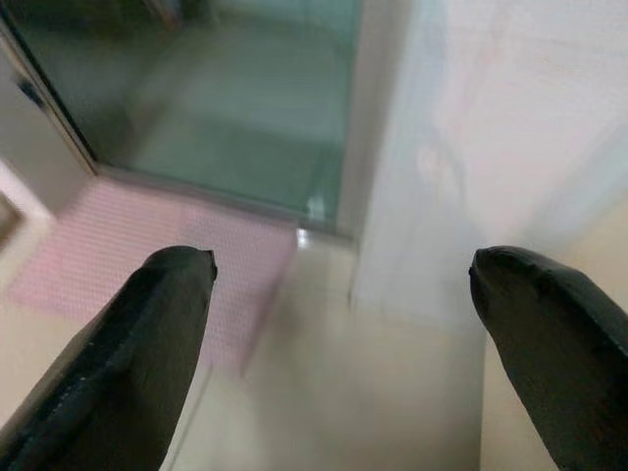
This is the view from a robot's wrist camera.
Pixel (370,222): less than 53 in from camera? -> yep
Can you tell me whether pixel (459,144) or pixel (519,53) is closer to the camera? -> pixel (519,53)
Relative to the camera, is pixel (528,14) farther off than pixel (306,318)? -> nope
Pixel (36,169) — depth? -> 33.4 in
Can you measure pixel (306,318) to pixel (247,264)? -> 6.8 in
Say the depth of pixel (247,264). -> 34.0 in
